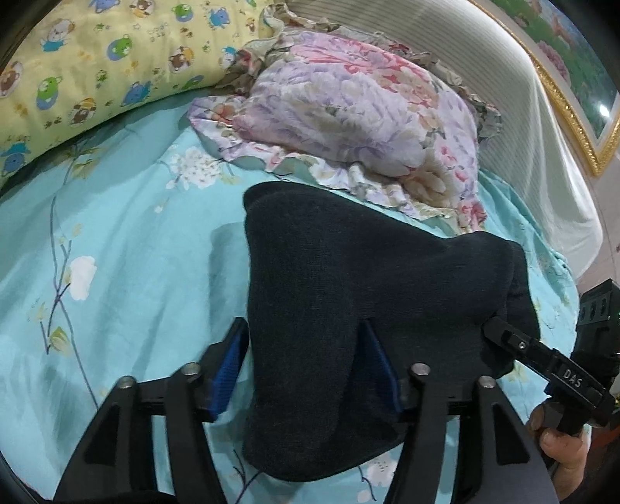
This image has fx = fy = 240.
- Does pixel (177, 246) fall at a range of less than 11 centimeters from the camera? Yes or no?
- no
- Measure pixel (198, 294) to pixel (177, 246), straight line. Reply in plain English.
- roughly 3.9 centimeters
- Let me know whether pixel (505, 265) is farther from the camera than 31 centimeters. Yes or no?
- no
